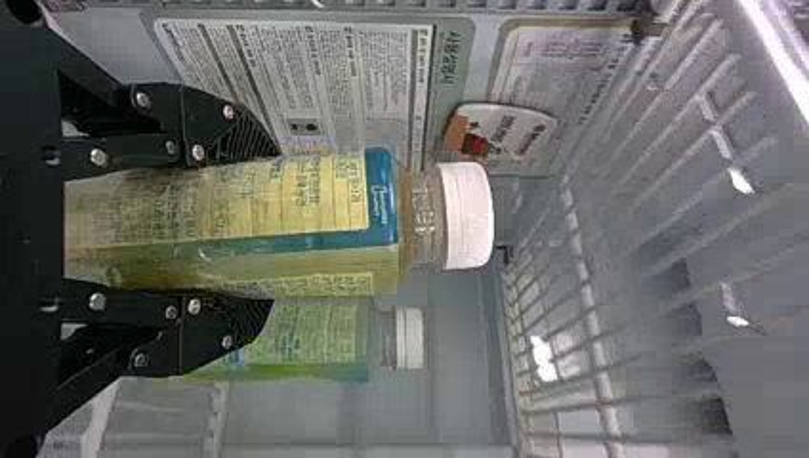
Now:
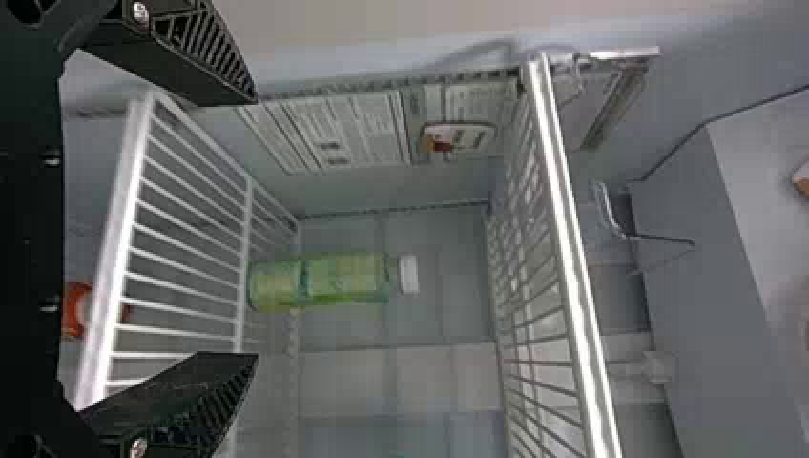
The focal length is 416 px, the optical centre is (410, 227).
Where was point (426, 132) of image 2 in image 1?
[458, 115]
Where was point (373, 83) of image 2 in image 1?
[394, 0]
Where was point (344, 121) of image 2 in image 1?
[332, 76]
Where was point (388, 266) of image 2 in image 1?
[375, 323]
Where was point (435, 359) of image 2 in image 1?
out of view
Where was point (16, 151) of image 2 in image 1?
on the gripper
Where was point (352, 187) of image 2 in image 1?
hidden
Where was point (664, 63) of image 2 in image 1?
out of view
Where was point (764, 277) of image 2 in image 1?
out of view
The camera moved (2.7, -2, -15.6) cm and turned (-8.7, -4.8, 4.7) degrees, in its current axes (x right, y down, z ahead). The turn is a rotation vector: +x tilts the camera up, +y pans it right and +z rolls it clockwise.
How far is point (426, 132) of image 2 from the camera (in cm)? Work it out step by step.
In image 1: (458, 115)
Lens distortion: small
With the camera's turn undone = (458, 115) rotated by (8.7, 4.8, -4.7) degrees = (485, 36)
Shift in y = 36 - 132 = -96 px
Pixels from centre = 36 - 227 = -191 px
Depth = (focal length · move down - pixels from centre · move ahead) / shift = (416 · (-2) - (-191) · (-15.6)) / (-96) = (-832 - 2979.6) / (-96) = -3811.6 / (-96) = 39.7 cm
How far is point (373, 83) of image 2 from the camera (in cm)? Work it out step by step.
In image 1: (394, 0)
Lens distortion: small
With the camera's turn undone = (394, 0) rotated by (8.7, 4.8, -4.7) degrees = (406, -89)
Shift in y = -89 - 83 = -172 px
Pixels from centre = -89 - 227 = -316 px
Depth = (focal length · move down - pixels from centre · move ahead) / shift = (416 · (-2) - (-316) · (-15.6)) / (-172) = (-832 - 4929.6) / (-172) = -5761.6 / (-172) = 33.5 cm
